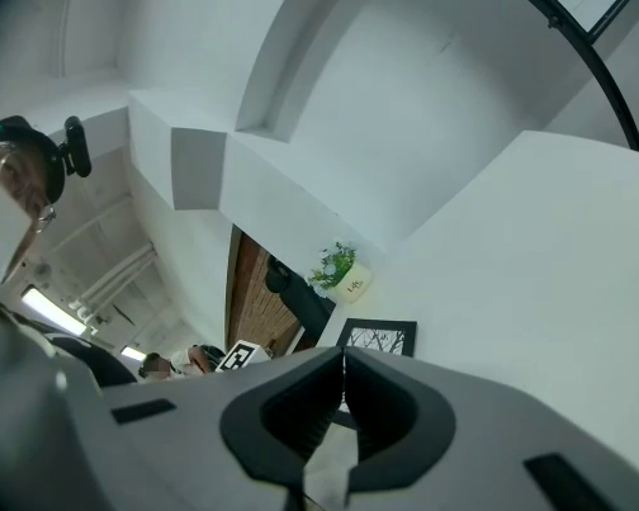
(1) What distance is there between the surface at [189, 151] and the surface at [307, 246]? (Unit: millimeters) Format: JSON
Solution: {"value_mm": 574}
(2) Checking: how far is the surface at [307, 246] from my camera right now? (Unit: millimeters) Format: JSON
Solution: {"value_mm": 732}
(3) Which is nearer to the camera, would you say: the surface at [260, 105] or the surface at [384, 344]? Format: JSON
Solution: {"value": "surface at [384, 344]"}
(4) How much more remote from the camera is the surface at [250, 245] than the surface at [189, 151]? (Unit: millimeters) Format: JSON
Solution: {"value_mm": 682}
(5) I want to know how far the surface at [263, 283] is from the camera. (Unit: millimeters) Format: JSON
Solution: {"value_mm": 1516}
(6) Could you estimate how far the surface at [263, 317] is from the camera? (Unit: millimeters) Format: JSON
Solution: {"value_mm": 1946}
